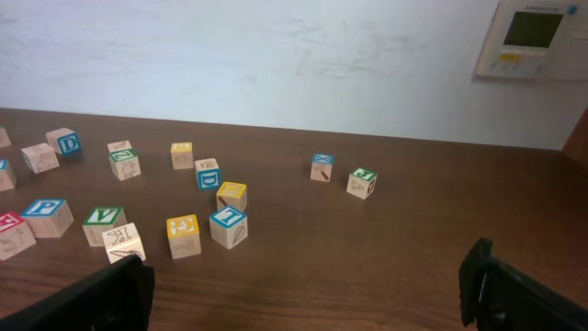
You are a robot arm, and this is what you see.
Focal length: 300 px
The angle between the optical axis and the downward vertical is 61 degrees.
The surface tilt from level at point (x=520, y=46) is 90 degrees.
